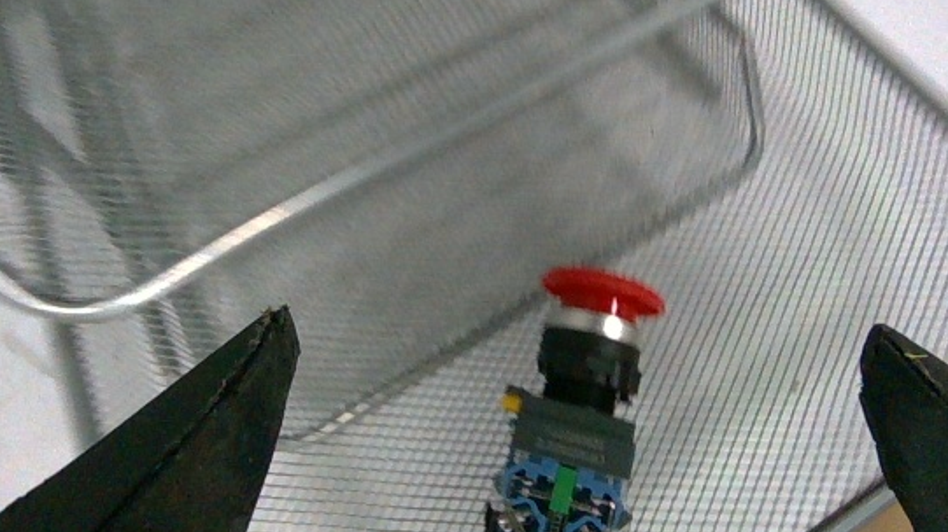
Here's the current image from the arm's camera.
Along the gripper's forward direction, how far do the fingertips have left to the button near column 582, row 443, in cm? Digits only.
5.9
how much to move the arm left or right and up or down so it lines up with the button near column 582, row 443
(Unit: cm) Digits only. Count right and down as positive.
(1.5, 10.2)
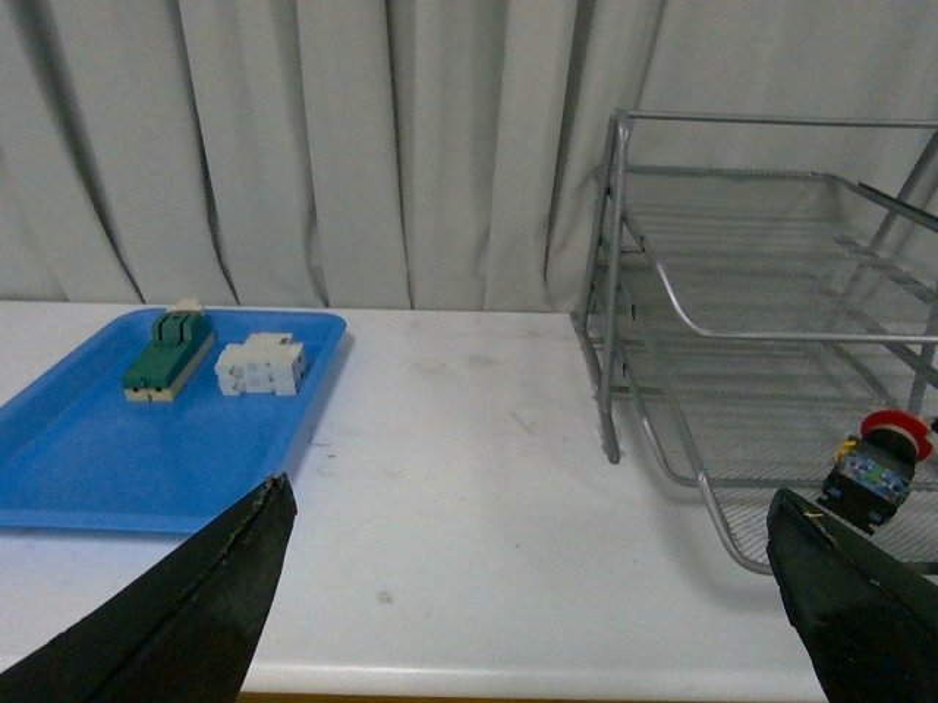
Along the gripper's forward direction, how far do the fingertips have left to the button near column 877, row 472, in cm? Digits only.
16.4
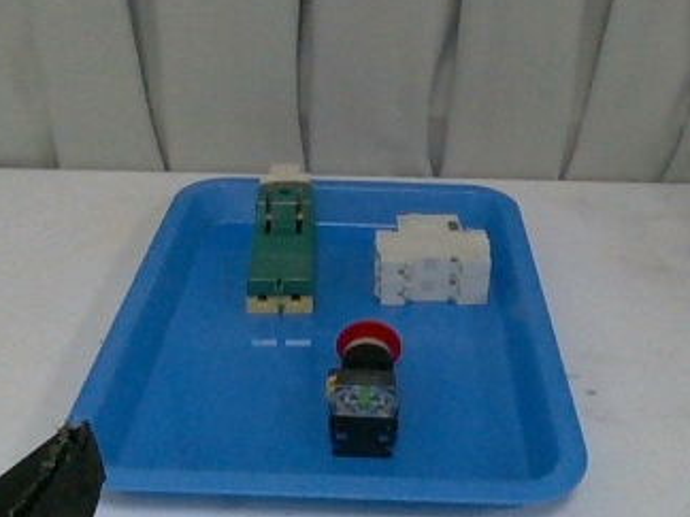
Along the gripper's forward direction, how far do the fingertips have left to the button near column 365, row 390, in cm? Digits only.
28.3
